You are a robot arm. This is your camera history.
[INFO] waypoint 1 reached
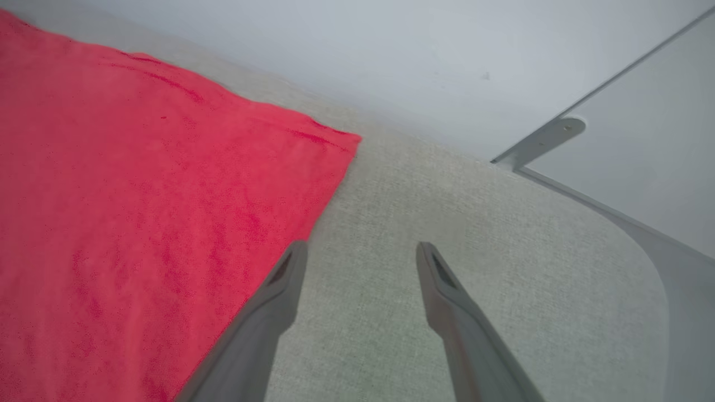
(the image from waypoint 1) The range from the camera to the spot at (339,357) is 7.2 in.
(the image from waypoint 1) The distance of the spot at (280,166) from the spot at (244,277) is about 3.4 in.
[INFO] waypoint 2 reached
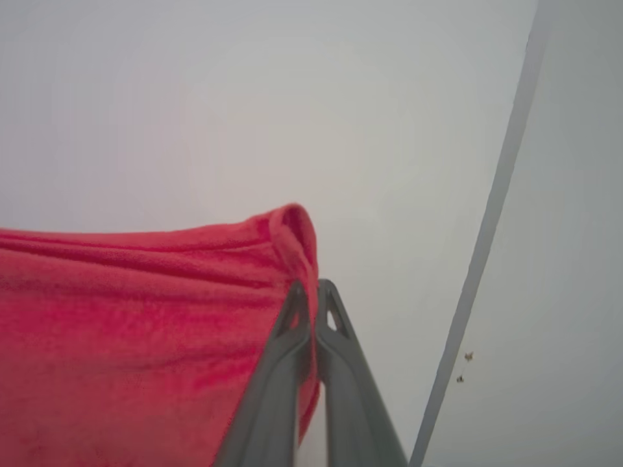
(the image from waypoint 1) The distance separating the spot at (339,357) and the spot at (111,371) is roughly 5.4 in.
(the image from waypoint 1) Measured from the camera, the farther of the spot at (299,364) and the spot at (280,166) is the spot at (280,166).
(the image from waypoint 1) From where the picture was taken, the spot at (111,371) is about 6.2 in away.
